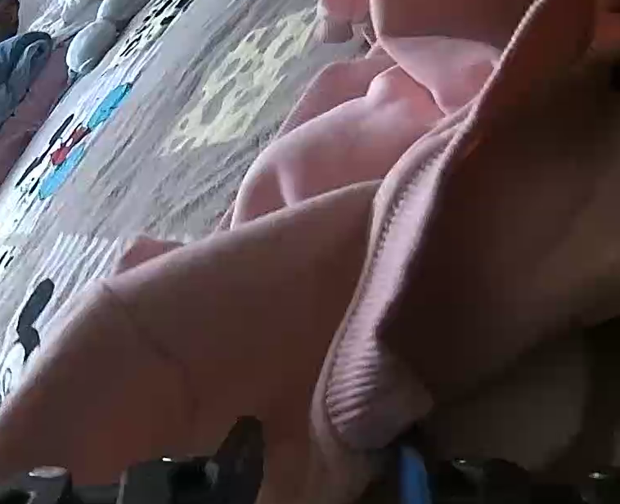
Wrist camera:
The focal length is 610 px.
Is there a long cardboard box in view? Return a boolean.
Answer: false
What distance separates the cartoon-print bedspread at (125, 148) from the camera (centimeters)? Tell me briefly.
Answer: 53.0 centimeters.
